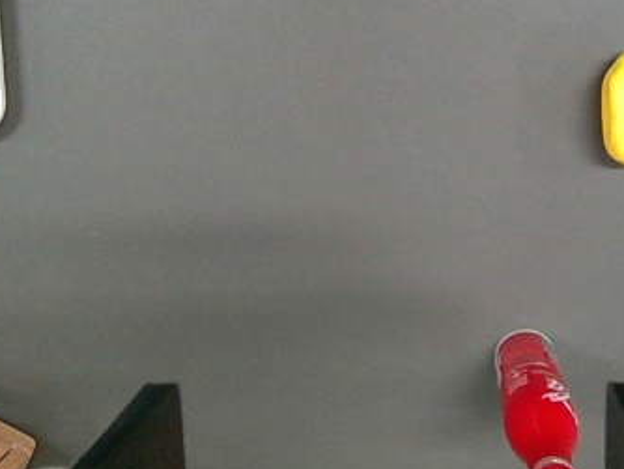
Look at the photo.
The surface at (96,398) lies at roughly 67.3 centimetres from the camera.
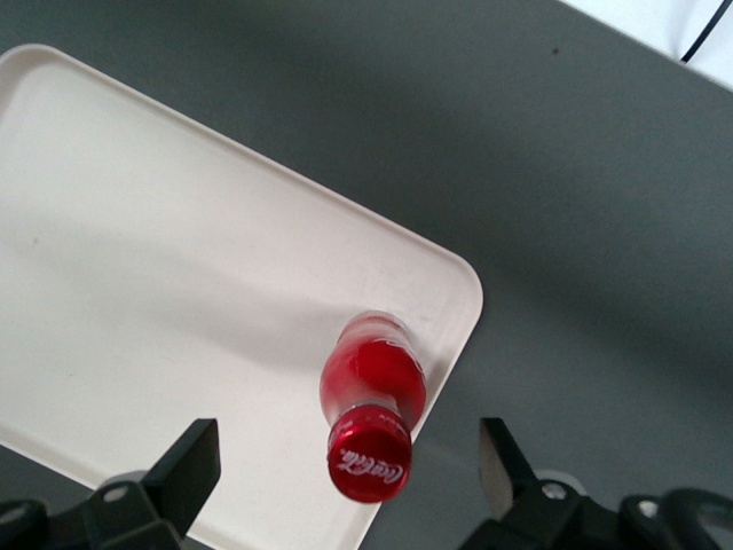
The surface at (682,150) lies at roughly 32.8 centimetres from the camera.
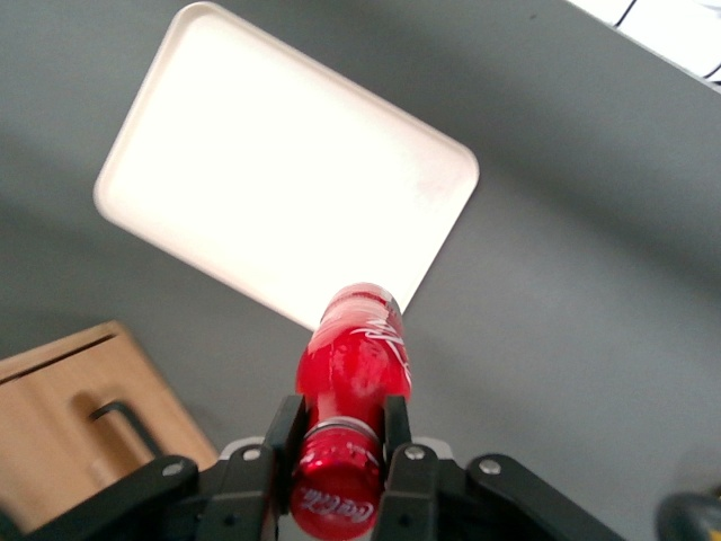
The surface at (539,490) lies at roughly 9.2 centimetres from the camera.
